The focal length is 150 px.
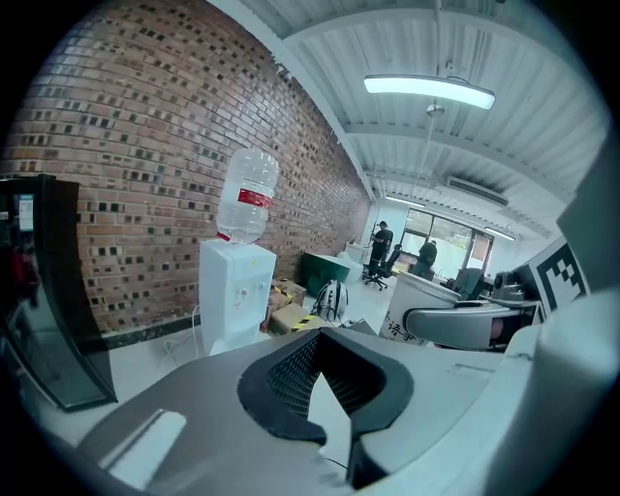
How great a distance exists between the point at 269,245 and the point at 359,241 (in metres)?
3.817

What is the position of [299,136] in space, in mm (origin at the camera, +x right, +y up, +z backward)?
(-136, 1186, -1284)

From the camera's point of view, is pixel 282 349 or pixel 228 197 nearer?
pixel 282 349

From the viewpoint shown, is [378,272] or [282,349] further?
[378,272]

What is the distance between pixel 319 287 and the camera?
6.436 feet

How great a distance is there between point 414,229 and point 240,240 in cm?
542.8

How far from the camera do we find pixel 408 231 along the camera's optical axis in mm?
4502

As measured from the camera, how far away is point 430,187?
255.8 centimetres

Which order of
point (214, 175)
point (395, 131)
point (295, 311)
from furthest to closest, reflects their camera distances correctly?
1. point (395, 131)
2. point (295, 311)
3. point (214, 175)

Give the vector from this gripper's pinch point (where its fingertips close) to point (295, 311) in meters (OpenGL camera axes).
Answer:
(-0.163, -0.507, -1.162)

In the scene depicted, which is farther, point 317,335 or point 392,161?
point 392,161

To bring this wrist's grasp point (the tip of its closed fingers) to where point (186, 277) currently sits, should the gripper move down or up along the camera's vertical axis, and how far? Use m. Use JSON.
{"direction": "down", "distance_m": 0.141}

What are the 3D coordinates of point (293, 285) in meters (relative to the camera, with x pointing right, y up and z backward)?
(-0.228, -0.402, -1.634)

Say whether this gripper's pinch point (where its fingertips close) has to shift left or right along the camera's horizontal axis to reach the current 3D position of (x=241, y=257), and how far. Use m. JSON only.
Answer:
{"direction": "left", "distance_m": 0.299}

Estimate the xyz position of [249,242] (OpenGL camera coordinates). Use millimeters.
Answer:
(-311, 37, -681)

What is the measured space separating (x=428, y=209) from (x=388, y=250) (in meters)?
2.557

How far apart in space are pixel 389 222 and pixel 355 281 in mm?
2822

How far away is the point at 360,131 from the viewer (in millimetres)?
1876

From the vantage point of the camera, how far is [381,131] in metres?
1.724

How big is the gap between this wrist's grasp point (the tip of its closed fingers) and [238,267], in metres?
0.540

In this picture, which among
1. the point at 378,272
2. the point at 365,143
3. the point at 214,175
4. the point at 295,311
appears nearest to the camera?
the point at 214,175

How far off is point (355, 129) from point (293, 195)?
1679mm

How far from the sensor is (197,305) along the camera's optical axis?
0.945 meters

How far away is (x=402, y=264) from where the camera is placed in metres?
4.355

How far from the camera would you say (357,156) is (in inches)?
113.57

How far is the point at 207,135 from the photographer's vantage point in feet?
2.152

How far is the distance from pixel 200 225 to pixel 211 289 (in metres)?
0.531
